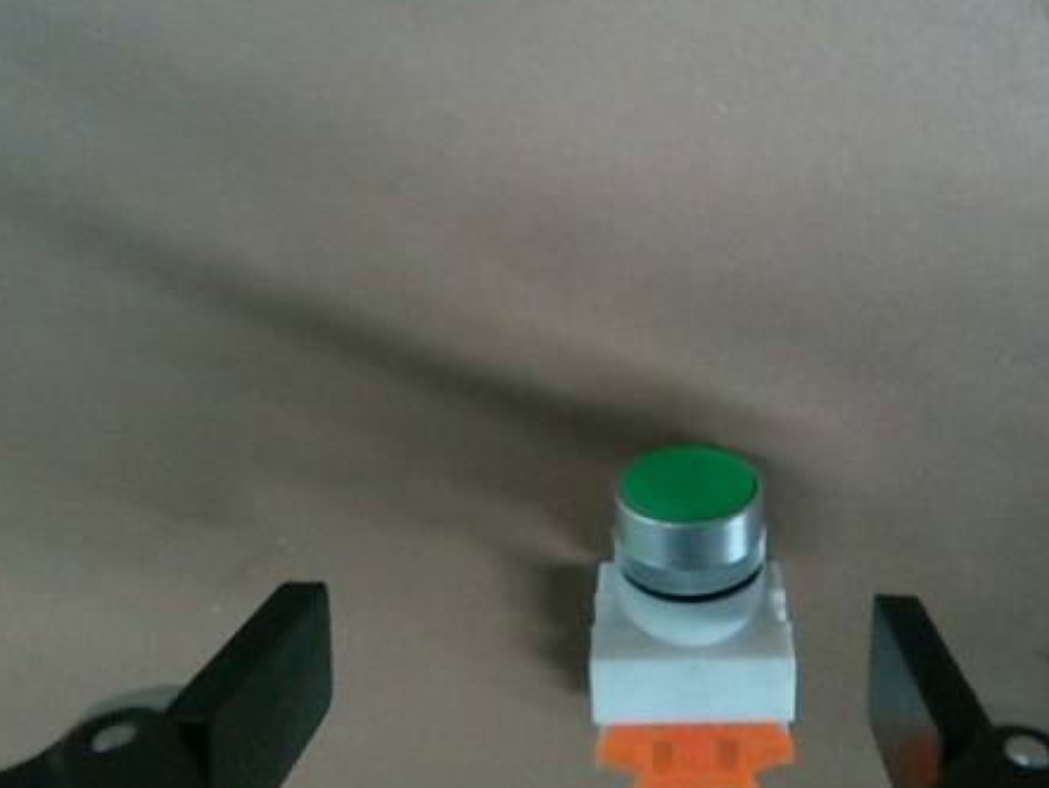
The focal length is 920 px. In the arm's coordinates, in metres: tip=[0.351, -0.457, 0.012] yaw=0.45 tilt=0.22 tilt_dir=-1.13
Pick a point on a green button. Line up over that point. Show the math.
Green button: at (691, 634)
Going straight down, the gripper lands at: (602, 647)
Gap right in the image ≈ 0.016 m
Gap up in the image ≈ 0.006 m
Image right, in the arm's axes = (cos(yaw), sin(yaw)) = (cos(0.45), sin(0.45)) = (0.900, 0.435)
Image up, in the arm's axes = (-sin(yaw), cos(yaw)) = (-0.435, 0.900)
Move = gap right * image right + gap up * image up = 0.016 * (0.900, 0.435) + 0.006 * (-0.435, 0.900) = (0.012, 0.012) m
Target = tip + move = (0.351, -0.457) + (0.012, 0.012) = (0.363, -0.445) m
Distance to move = sqrt(0.012^2 + 0.012^2) = 0.017 m
Lined up before moving (within 0.02 m)? 0.017 < 0.02, so yes
